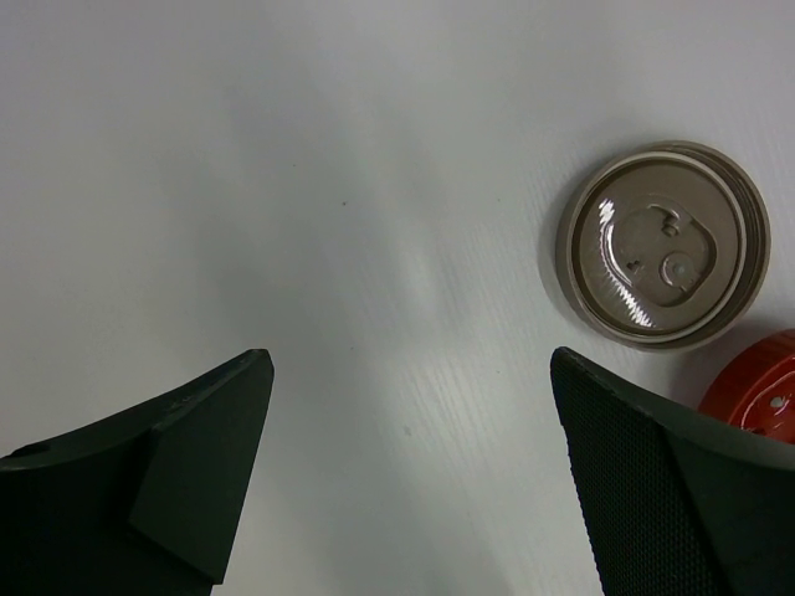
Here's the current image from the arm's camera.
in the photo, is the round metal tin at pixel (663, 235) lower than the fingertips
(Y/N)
N
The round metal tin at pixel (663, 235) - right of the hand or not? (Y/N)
Y
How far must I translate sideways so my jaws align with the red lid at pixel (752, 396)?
right: 18 centimeters
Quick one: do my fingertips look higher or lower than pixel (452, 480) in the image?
higher
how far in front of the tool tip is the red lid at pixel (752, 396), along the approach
4 centimeters
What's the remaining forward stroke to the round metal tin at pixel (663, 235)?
12 centimeters
